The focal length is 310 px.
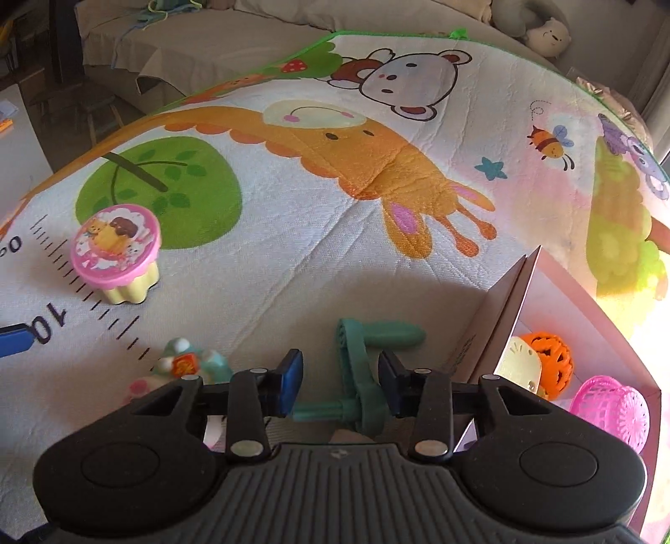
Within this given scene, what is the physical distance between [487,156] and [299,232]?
0.32 m

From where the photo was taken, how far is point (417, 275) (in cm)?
23.1

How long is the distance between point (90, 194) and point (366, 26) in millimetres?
1154

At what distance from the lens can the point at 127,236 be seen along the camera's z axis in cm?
14.0

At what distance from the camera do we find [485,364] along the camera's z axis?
0.13m

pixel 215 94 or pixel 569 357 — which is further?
pixel 215 94

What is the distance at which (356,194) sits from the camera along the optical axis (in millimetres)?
262

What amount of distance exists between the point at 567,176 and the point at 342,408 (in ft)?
1.33

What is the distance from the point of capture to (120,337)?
5.86 inches

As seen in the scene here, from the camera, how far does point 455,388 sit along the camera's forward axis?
0.289 feet

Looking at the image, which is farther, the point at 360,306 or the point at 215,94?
the point at 215,94

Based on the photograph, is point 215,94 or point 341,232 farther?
point 215,94

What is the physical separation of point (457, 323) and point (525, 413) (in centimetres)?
15.1

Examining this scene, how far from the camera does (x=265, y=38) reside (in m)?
0.73

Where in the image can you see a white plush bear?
(549, 37)

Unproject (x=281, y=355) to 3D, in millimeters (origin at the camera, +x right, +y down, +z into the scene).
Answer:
(-33, 42, 174)

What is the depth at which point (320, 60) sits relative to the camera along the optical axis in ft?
1.80

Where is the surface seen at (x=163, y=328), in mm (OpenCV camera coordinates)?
(-103, 26, 161)
